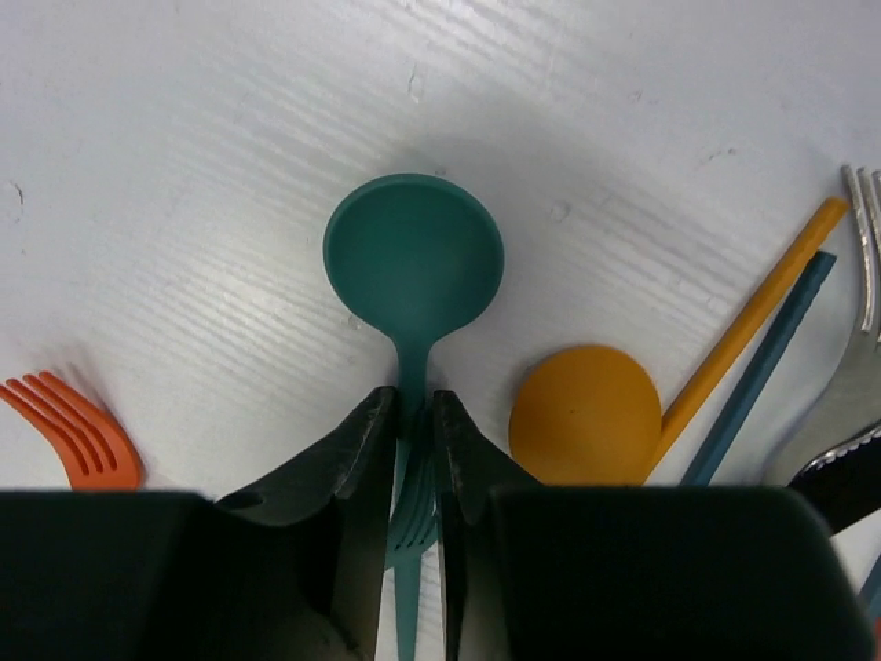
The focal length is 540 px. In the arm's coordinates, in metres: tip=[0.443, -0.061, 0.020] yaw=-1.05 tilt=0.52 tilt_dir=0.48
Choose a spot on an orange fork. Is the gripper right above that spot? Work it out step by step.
Orange fork: pixel (99, 457)
Where the gripper would land: (415, 400)
Error right in the image: about -0.094 m
Error up in the image: about -0.021 m
Image right, in the arm's axes = (cos(yaw), sin(yaw)) = (cos(-1.05), sin(-1.05)) = (0.498, -0.867)
Image up, in the arm's axes = (-sin(yaw), cos(yaw)) = (0.867, 0.498)
Move = error right * image right + error up * image up = -0.094 * (0.498, -0.867) + (-0.021) * (0.867, 0.498) = (-0.065, 0.071) m
Goal = tip + move = (0.443, -0.061) + (-0.065, 0.071) = (0.378, 0.010) m
Distance to move = sqrt((-0.065)^2 + 0.071^2) = 0.096 m
Lined up (within 0.02 m)? 0.096 >= 0.02, so no
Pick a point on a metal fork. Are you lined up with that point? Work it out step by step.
Metal fork: pixel (836, 426)
Where the gripper would land: (415, 400)
Error right in the image: about 0.113 m
Error up in the image: about -0.002 m
Image right, in the arm's axes = (cos(yaw), sin(yaw)) = (cos(-1.05), sin(-1.05)) = (0.498, -0.867)
Image up, in the arm's axes = (-sin(yaw), cos(yaw)) = (0.867, 0.498)
Move = error right * image right + error up * image up = 0.113 * (0.498, -0.867) + (-0.002) * (0.867, 0.498) = (0.055, -0.099) m
Goal = tip + move = (0.443, -0.061) + (0.055, -0.099) = (0.498, -0.160) m
Distance to move = sqrt(0.055^2 + (-0.099)^2) = 0.113 m
Lined up (within 0.02 m)? 0.113 >= 0.02, so no
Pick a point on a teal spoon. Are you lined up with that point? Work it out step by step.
Teal spoon: pixel (415, 255)
Where the gripper would land: (415, 400)
Error right in the image: about 0.001 m
Error up in the image: about 0.042 m
Image right, in the arm's axes = (cos(yaw), sin(yaw)) = (cos(-1.05), sin(-1.05)) = (0.498, -0.867)
Image up, in the arm's axes = (-sin(yaw), cos(yaw)) = (0.867, 0.498)
Move = error right * image right + error up * image up = 0.001 * (0.498, -0.867) + 0.042 * (0.867, 0.498) = (0.037, 0.020) m
Goal = tip + move = (0.443, -0.061) + (0.037, 0.020) = (0.480, -0.041) m
Distance to move = sqrt(0.037^2 + 0.020^2) = 0.042 m
Lined up (within 0.02 m)? 0.042 >= 0.02, so no
